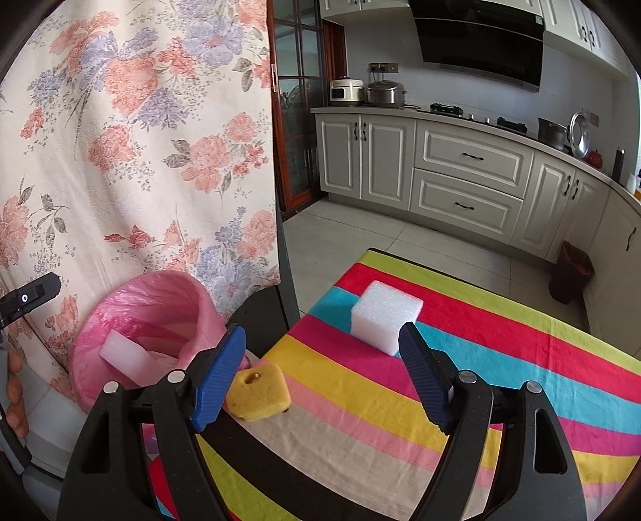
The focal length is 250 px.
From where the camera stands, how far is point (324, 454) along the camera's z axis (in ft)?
0.63

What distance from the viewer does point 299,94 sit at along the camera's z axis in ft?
5.44

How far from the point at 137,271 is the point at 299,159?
179.8 centimetres

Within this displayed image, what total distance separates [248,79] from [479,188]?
54.08 inches

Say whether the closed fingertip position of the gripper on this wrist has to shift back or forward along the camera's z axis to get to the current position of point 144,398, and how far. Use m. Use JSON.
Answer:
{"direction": "back", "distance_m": 0.068}

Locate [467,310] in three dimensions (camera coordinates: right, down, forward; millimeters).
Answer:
(214, 67, 314)

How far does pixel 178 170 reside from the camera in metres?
0.37

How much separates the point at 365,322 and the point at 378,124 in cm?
150.7

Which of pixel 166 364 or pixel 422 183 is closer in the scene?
pixel 166 364

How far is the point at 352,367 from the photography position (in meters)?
0.27

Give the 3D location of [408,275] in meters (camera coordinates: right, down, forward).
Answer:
(0.141, 0.017, 0.385)

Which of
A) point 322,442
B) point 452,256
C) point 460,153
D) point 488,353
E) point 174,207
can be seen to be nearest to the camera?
point 322,442

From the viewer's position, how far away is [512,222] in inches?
45.86

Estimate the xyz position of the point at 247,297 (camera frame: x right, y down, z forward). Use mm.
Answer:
(-203, 91, 655)

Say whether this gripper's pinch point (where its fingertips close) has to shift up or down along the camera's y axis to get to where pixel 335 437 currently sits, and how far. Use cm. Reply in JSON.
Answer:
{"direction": "down", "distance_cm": 13.9}

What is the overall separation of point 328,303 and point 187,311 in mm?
233

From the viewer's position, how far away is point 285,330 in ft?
2.89

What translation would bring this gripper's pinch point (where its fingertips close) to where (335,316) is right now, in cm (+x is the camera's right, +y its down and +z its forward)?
(1.8, 3.5, 20.5)

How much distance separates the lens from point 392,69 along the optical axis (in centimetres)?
148.6

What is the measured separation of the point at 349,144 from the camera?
159.3 cm

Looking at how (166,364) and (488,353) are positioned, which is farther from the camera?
(166,364)

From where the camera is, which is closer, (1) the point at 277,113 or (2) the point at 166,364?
(2) the point at 166,364

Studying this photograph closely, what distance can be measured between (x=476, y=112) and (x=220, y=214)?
1.89 m

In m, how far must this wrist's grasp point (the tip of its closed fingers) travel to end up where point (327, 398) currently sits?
0.16

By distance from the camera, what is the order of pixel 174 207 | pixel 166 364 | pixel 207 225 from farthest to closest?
pixel 207 225 → pixel 174 207 → pixel 166 364

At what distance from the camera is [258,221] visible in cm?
56.4

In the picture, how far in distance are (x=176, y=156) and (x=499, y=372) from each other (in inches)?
23.39
